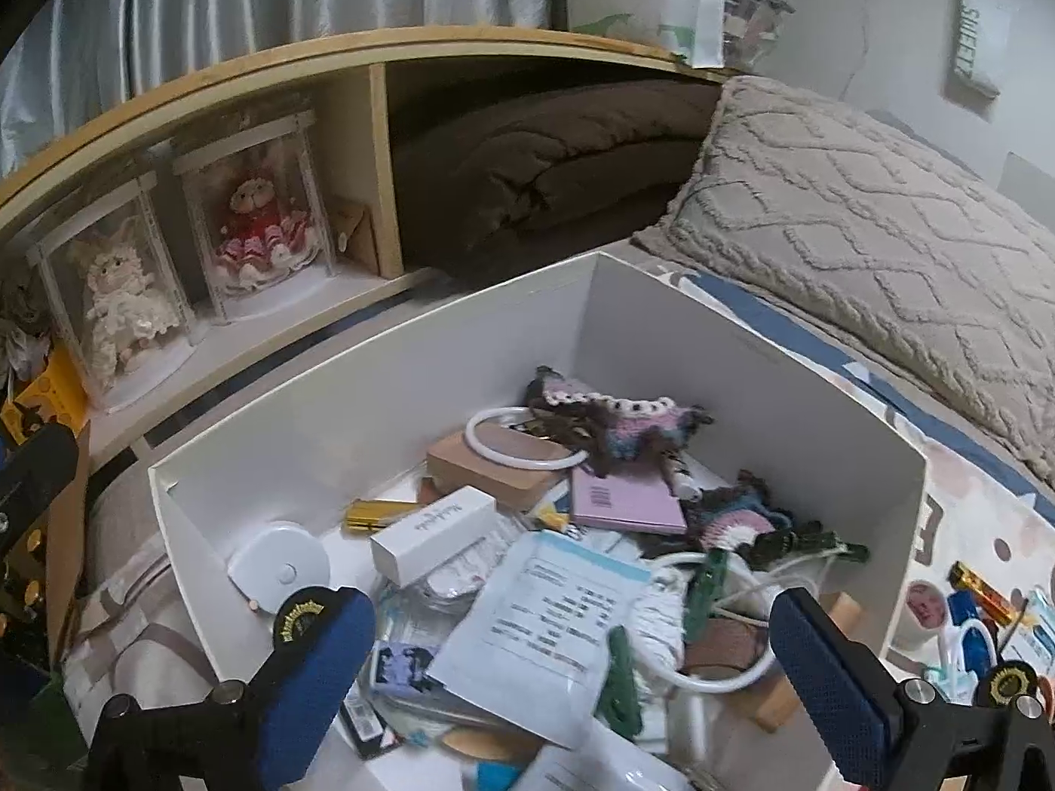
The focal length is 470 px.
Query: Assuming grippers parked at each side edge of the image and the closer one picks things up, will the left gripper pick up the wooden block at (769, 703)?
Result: no
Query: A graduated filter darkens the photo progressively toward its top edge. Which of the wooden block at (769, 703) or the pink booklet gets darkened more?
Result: the pink booklet
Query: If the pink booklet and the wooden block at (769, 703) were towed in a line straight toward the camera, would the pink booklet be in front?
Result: no
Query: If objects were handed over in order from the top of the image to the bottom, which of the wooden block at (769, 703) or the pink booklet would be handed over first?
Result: the pink booklet
